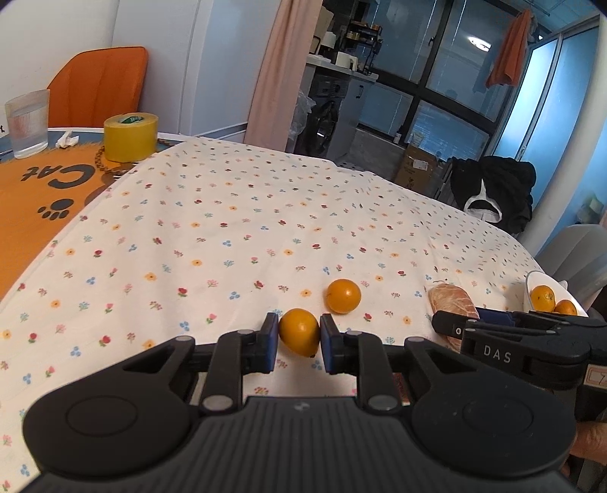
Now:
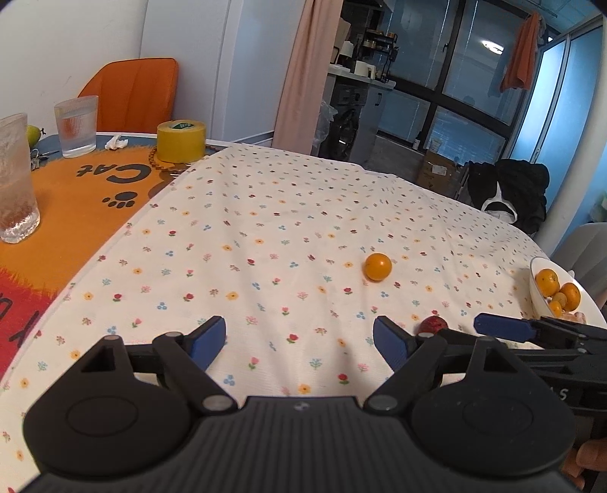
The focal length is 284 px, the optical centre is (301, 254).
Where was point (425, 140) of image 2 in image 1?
[406, 134]
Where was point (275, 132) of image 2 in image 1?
[249, 123]
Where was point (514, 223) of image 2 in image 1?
[498, 222]
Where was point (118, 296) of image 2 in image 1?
[33, 336]
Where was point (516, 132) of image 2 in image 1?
[500, 128]
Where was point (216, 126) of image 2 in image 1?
[184, 119]
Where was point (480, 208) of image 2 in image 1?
[464, 207]
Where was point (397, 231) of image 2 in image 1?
[371, 242]
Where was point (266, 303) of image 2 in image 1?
hidden
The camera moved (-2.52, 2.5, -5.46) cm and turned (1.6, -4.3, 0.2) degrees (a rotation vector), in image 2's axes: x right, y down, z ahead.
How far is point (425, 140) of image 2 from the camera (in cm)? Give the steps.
Match in image 1: (406, 134)
Lens distortion: too large to triangulate
Depth ~ 243.5 cm
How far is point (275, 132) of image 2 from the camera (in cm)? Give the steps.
Match in image 1: (249, 123)
Lens distortion: too large to triangulate
Depth ~ 112.2 cm
